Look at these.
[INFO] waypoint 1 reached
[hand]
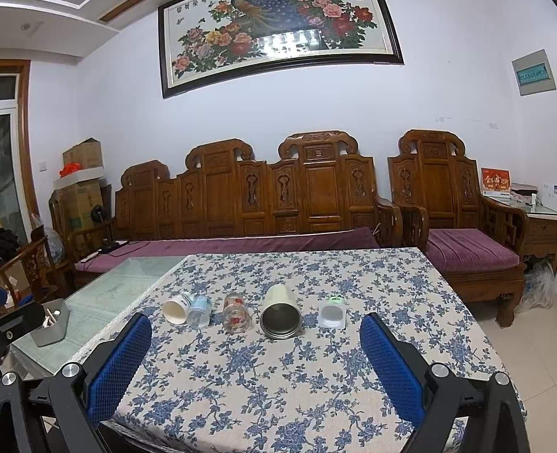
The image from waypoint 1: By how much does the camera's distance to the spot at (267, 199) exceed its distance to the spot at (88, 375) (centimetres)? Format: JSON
{"result_cm": 165.6}
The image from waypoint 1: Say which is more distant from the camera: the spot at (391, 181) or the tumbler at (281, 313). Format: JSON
{"result": "spot at (391, 181)"}
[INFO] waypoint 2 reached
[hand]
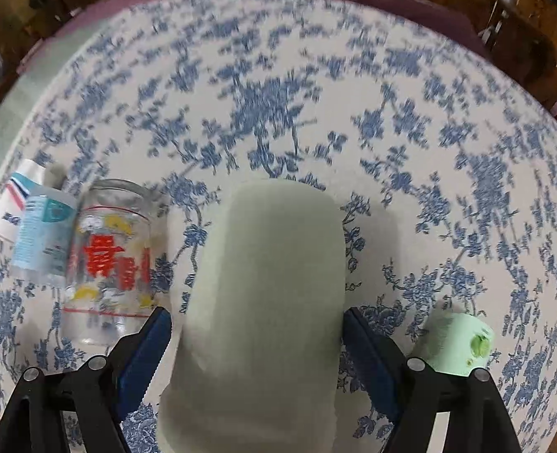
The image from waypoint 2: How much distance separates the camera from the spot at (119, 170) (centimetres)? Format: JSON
{"result_cm": 20.0}
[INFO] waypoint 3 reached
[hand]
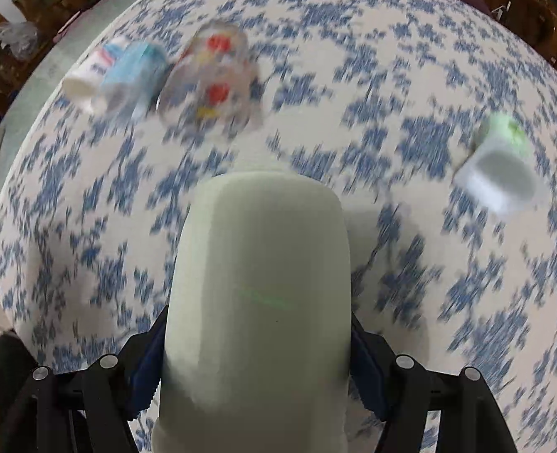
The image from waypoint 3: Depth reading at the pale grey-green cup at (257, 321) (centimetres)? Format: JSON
{"result_cm": 7.7}
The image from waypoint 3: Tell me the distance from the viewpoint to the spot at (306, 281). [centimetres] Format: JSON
{"result_cm": 8.4}
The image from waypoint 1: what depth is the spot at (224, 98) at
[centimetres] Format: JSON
{"result_cm": 168.4}
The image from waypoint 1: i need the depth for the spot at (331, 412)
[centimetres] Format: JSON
{"result_cm": 32.2}
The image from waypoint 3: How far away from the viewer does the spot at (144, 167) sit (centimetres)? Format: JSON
{"result_cm": 19.4}
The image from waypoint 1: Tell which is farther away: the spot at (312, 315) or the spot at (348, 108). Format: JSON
{"result": "spot at (348, 108)"}
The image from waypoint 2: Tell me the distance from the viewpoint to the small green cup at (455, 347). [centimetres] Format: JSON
{"result_cm": 11.0}
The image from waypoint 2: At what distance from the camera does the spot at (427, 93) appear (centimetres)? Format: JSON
{"result_cm": 21.9}
